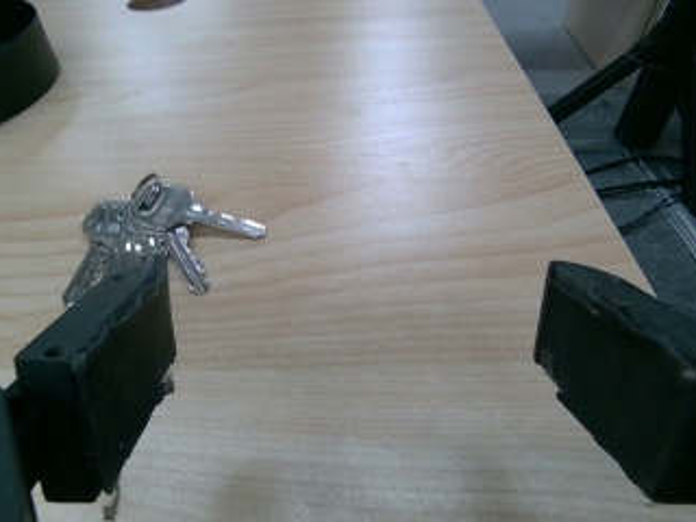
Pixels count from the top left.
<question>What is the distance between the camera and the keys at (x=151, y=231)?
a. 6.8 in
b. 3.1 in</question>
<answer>a</answer>
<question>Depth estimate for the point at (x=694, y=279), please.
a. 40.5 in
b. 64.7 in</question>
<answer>a</answer>
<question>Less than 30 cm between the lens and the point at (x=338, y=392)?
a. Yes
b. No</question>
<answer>a</answer>
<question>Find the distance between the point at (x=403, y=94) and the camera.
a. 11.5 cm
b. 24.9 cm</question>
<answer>b</answer>
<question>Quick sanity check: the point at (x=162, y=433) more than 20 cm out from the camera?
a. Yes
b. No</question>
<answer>b</answer>
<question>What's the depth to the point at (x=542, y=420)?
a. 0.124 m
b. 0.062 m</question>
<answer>a</answer>
